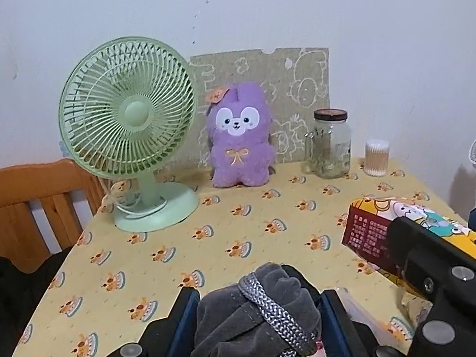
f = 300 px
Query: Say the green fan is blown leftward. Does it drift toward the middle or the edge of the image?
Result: The edge
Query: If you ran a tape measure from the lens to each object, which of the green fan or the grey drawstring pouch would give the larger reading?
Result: The green fan
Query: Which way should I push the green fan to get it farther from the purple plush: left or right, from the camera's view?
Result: Left
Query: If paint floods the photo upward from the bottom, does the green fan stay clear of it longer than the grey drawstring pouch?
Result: Yes
